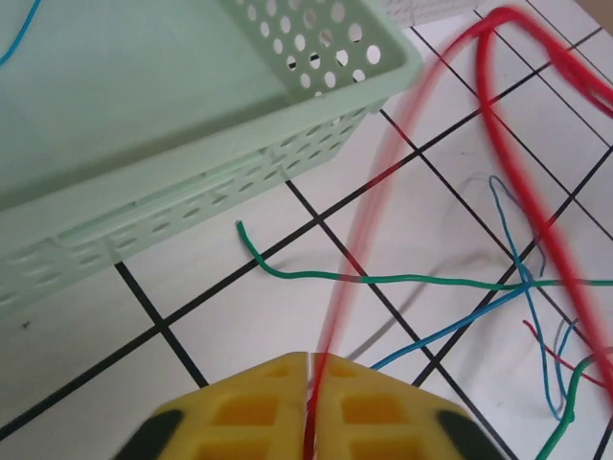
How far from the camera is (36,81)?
195mm

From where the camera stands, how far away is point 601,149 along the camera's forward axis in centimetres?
34.3

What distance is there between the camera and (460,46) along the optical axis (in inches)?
13.35

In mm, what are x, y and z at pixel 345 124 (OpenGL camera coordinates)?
(20, 54, -188)

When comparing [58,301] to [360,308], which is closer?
[58,301]

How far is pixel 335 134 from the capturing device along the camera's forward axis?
0.636 ft

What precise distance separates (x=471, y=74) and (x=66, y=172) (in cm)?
31.7

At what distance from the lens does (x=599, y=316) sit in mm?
254

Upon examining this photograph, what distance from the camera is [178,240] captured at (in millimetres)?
186

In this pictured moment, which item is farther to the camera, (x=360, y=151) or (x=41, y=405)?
(x=360, y=151)

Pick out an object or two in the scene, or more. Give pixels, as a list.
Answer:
- red cable [488, 108]

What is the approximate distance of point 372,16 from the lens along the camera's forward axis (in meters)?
0.175

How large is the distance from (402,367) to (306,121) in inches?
5.32

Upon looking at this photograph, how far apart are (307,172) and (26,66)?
0.160 meters

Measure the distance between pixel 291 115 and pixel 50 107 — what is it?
14.1 centimetres

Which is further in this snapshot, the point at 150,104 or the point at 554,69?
the point at 554,69

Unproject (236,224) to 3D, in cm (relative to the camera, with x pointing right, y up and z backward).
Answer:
(-3.6, 0.4, -19.9)

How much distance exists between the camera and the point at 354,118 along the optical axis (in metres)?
0.190
